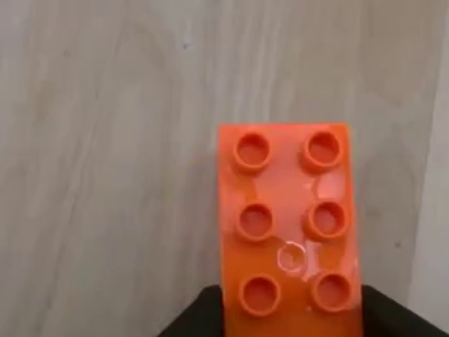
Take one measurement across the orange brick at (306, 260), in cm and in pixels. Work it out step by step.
Physical size ~ 3.0 cm
Edge pixels: (222, 265), (357, 258)
Apparent size = sqrt((357 - 222)**2 + (265 - 258)**2) = 135 px
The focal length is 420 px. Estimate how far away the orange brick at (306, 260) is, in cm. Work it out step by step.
Depth = focal length * physical size / apparent size = 420 * 3.0 / 135 = 9.3 cm
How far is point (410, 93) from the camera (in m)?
0.121
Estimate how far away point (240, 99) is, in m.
0.116
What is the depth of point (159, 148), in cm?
11.2
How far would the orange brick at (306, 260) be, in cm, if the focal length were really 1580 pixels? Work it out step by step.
Depth = focal length * physical size / apparent size = 1580 * 3.0 / 135 = 35.1 cm
